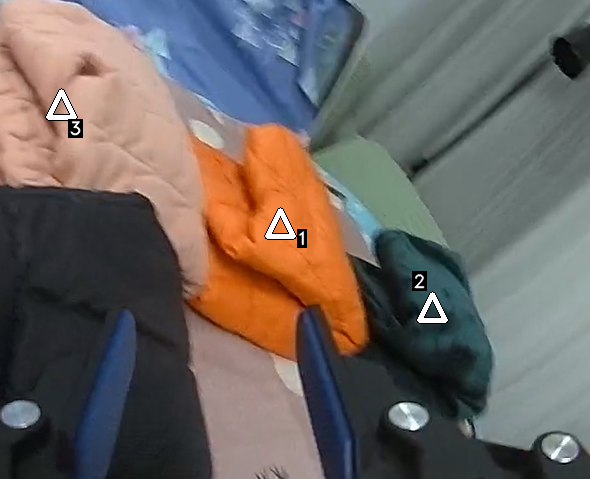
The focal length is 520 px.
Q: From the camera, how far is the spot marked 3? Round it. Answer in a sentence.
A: The depth is 31 centimeters.
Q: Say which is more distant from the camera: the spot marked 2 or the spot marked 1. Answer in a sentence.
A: I think the spot marked 2.
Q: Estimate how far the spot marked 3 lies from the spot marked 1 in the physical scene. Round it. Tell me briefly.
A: Estimated: 25 centimeters.
